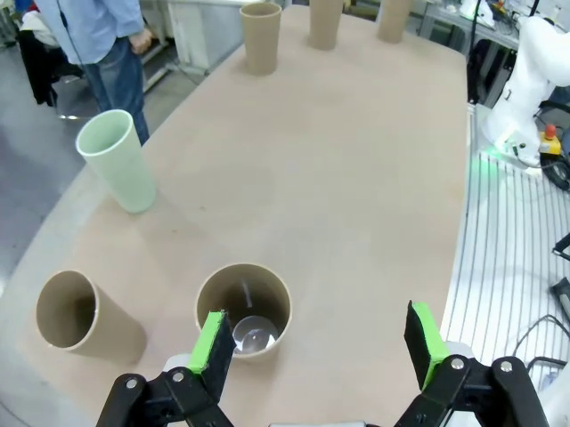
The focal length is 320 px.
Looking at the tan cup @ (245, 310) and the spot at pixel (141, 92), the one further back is the spot at pixel (141, 92).
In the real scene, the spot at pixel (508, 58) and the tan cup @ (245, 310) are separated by 214.5 centimetres, point to point.
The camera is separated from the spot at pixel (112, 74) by 100.8 centimetres.
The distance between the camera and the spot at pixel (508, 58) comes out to 150.4 centimetres.
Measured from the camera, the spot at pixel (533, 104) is 64.4 centimetres away.
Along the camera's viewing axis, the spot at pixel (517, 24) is 149.3 centimetres out.
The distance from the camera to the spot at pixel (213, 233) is 48.3 centimetres.
